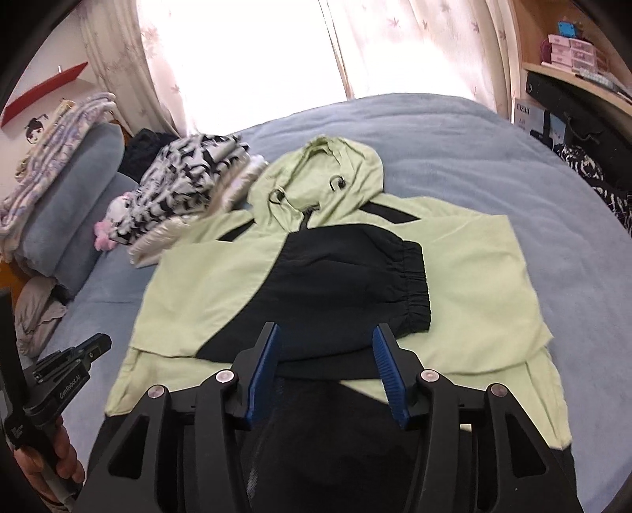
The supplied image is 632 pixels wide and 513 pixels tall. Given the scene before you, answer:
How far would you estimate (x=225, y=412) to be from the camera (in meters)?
0.064

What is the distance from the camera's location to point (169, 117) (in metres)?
1.229

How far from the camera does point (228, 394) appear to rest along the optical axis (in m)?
0.072

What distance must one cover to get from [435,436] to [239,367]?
7.3cm

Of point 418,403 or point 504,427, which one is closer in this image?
point 504,427

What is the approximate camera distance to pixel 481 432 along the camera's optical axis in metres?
0.055

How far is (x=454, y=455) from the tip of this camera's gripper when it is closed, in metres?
0.093

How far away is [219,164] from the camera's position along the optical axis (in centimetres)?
50.9

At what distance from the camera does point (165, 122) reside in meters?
1.223

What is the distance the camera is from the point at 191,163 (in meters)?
0.476

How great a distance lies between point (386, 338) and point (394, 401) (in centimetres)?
3.2

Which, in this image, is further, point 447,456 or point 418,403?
point 418,403

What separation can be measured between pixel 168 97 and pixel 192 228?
1540 mm

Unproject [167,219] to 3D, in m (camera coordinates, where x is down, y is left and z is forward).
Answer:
(-0.116, 0.351, 0.464)

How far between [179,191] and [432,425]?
559mm

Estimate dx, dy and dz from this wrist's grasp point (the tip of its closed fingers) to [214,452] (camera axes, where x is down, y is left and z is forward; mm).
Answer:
(11, 29, -83)

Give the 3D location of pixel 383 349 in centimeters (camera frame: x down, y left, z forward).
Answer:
(3.4, -2.6, 10.0)

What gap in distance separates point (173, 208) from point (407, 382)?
0.546 metres

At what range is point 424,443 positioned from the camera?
5.1 centimetres

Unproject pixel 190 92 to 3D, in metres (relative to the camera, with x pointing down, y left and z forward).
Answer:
(-1.207, 0.898, 1.146)

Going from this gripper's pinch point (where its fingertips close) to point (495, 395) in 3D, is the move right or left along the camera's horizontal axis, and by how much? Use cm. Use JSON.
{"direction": "right", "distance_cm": 6.0}

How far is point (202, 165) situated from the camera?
0.480 m
